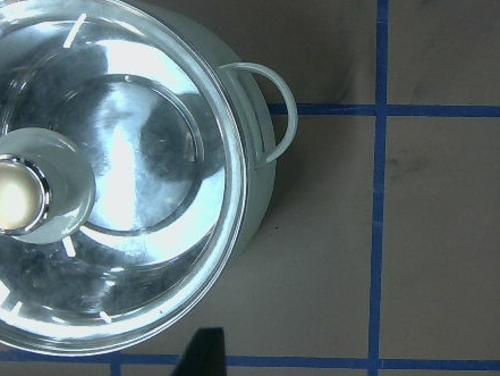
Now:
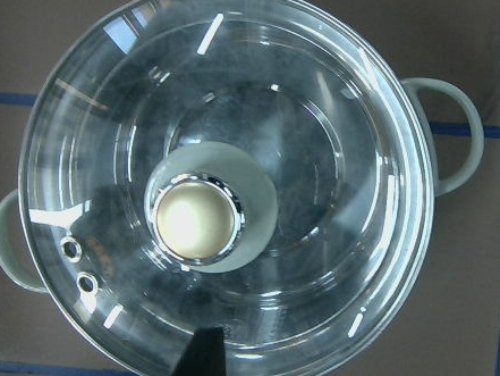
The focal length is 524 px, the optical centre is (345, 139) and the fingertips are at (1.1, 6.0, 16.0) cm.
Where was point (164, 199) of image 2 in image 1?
out of view
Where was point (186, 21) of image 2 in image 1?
[26, 25]
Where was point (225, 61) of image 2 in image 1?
[80, 60]
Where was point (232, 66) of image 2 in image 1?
[89, 64]
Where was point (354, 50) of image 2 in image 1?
[172, 41]
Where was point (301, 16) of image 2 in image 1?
[124, 14]
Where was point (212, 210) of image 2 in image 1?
[23, 188]
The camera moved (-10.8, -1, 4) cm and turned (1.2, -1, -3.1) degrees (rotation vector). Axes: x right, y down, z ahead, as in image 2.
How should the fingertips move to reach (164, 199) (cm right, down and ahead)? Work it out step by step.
Same point in image 1: out of view, so can't triangulate
Estimated depth: about 24.2 cm
Right of the camera = (x - centre x) * depth / focal length = (164 - 345) * 24.2 / 524 = -8.4 cm
Down from the camera = (y - centre y) * depth / focal length = (199 - 139) * 24.2 / 524 = 2.8 cm
Offset = (right, down, depth) - fingertips = (-8.4, 2.8, 24.2) - (1.1, 6.0, 16.0) = (-9.5, -3.2, 8.2) cm
Is that point where the fingertips would close? no
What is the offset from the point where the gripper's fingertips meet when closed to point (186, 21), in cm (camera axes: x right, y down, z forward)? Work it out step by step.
Same point in image 1: (26, 25)
Lens distortion: small
Corrected for the turn = (26, 25) rotated by (-1.2, 1, 3.1) degrees = (46, 21)
Shift in x = 46 - 186 = -140 px
Pixels from centre = 46 - 345 = -299 px
Depth = (focal length * move right - pixels from centre * move ahead) / shift = (524 * (-10.8) - (-299) * 4) / (-140) = (-5659.2 - (-1196)) / (-140) = -4463.2 / (-140) = 31.9 cm
Right of the camera = (x - centre x) * depth / focal length = (186 - 345) * 31.9 / 524 = -9.7 cm
Down from the camera = (y - centre y) * depth / focal length = (21 - 139) * 31.9 / 524 = -7.2 cm
Offset = (right, down, depth) - fingertips = (-9.7, -7.2, 31.9) - (1.1, 6.0, 16.0) = (-10.8, -13.2, 15.9) cm
Is that point where the fingertips would close? no
